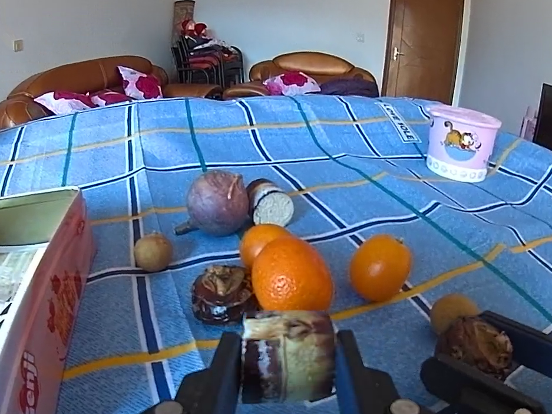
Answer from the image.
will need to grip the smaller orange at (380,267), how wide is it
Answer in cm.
Somewhere near 3 cm.
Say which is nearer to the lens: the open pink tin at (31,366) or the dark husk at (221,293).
The closer one is the open pink tin.
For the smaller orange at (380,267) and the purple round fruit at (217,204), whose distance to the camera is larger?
The purple round fruit, by depth.
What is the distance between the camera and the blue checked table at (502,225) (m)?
About 0.29 m from the camera.
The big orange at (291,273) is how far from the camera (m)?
Depth: 0.17 m.
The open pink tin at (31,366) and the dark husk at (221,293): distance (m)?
Looks like 0.10 m.
